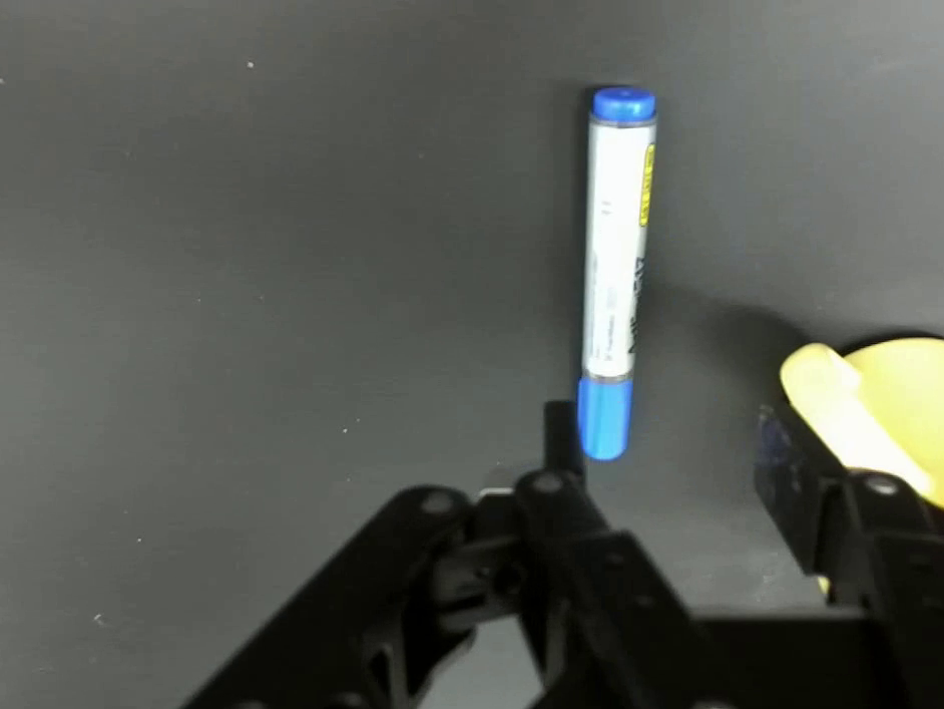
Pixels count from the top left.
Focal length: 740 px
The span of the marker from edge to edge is 20 mm.
